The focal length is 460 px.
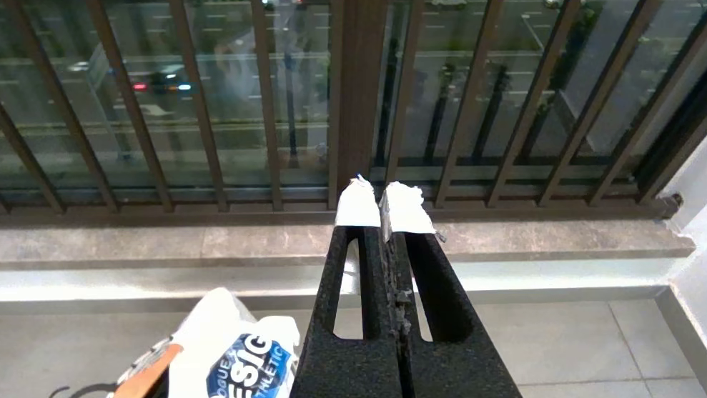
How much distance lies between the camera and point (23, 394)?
3.676 feet

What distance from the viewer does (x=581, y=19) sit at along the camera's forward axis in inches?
31.66

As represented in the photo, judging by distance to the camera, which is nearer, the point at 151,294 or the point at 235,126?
the point at 235,126

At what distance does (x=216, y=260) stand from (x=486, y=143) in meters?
0.673

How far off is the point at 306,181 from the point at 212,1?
46.7 centimetres

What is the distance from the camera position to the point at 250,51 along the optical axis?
0.843 meters

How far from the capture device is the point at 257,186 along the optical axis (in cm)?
111.5

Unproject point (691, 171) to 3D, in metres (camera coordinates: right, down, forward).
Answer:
(0.792, -0.063, 1.107)

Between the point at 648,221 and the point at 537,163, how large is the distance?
369 mm

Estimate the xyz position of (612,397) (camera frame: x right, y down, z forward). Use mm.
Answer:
(661, 508, 1185)

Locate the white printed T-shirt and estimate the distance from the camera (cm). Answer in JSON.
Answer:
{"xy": [230, 379], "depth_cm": 77.7}

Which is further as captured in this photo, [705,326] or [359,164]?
[705,326]

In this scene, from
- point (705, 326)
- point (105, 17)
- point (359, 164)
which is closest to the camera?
point (105, 17)

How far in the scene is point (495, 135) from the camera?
3.302 ft

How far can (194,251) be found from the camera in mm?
1095

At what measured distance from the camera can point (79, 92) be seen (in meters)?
0.873

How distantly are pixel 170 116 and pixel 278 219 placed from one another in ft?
1.130

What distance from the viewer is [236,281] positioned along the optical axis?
1.219 m
